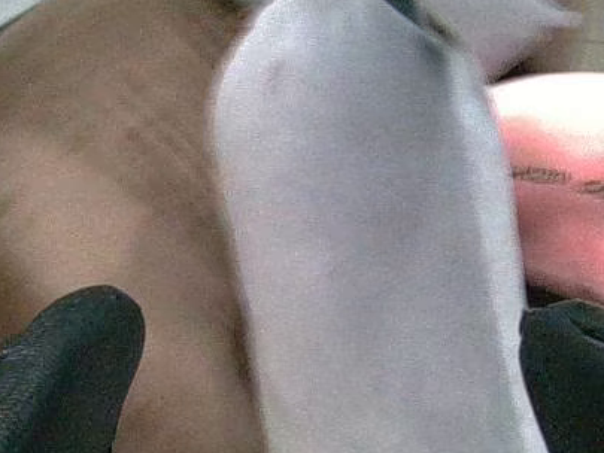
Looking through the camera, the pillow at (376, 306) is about 36 cm away.
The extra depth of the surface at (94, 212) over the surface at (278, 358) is 15 cm.
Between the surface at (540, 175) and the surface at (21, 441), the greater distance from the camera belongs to the surface at (540, 175).
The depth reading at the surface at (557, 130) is 52 cm.
